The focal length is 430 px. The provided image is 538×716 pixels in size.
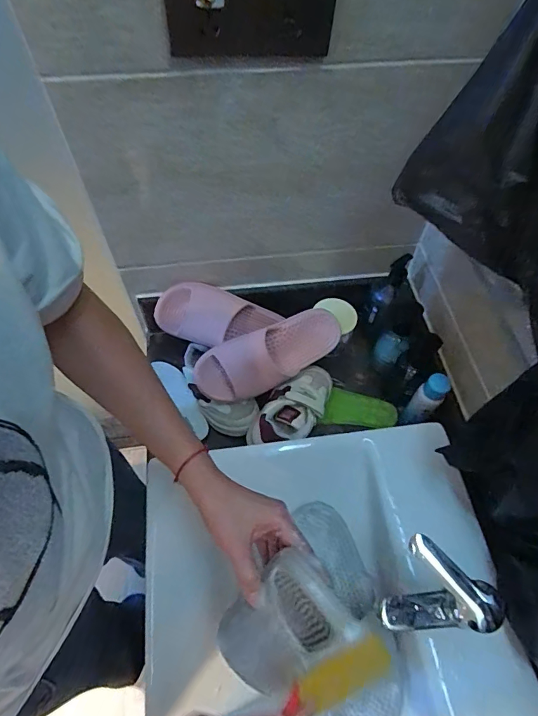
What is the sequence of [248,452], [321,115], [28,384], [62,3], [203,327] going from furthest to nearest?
1. [203,327]
2. [248,452]
3. [321,115]
4. [62,3]
5. [28,384]

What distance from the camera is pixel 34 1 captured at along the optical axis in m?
0.384

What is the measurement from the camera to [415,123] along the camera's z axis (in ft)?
1.688

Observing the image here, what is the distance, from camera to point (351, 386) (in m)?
0.779

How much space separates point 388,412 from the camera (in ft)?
2.405

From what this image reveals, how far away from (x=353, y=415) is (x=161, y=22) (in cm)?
58.9

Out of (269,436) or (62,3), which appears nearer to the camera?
(62,3)

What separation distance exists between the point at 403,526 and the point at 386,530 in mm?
22

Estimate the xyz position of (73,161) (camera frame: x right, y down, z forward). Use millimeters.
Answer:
(-238, -238, 522)

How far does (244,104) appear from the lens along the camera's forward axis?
48.7 centimetres

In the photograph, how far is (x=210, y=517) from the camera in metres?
0.405

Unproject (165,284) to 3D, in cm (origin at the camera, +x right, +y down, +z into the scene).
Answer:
(-18.1, -12.8, 75.0)

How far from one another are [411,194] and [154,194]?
0.335m

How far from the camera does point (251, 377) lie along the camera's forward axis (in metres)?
0.660

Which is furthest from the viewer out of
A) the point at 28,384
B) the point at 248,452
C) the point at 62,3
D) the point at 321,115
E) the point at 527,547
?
the point at 248,452

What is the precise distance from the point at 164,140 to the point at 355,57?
0.765 feet

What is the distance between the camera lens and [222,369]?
0.668 m

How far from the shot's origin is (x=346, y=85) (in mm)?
469

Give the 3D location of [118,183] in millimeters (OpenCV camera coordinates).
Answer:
(-194, -226, 557)

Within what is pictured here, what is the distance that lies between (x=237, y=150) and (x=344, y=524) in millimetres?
507

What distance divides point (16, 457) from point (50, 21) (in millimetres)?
404

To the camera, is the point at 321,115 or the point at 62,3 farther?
the point at 321,115

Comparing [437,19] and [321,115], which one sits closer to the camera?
[437,19]
